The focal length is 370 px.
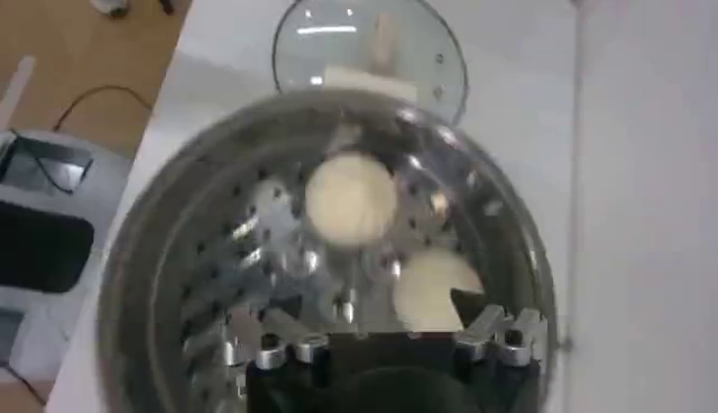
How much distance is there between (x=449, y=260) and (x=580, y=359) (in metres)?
0.317

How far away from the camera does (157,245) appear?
0.262m

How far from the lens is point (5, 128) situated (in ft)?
3.526

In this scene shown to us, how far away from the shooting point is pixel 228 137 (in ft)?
0.812

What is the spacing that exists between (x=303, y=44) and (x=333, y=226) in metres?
0.356

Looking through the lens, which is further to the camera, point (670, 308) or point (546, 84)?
point (546, 84)

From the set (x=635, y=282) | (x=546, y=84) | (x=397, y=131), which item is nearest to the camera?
(x=397, y=131)

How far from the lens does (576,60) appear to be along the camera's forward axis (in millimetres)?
607

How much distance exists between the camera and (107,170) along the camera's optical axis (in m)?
0.893

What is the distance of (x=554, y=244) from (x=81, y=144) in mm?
1064

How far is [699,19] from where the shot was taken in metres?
0.425

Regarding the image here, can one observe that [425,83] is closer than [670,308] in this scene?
No

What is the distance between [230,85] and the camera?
488 millimetres

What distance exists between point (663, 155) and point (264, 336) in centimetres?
50.4

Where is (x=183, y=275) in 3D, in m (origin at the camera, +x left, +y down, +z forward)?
(0.137, 0.049, 0.280)

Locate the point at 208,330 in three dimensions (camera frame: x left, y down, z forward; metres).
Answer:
(0.116, 0.090, 0.275)

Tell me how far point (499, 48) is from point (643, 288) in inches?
15.76

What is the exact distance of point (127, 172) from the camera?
0.907 m

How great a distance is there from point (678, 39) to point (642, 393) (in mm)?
418

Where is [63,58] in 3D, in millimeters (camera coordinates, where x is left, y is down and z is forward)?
(955, -488, 1156)

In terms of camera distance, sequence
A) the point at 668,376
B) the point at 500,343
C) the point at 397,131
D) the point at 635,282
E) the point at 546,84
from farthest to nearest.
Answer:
the point at 546,84, the point at 635,282, the point at 668,376, the point at 397,131, the point at 500,343

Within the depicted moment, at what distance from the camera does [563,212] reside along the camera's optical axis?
0.536 m

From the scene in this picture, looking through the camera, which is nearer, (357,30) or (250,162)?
(250,162)
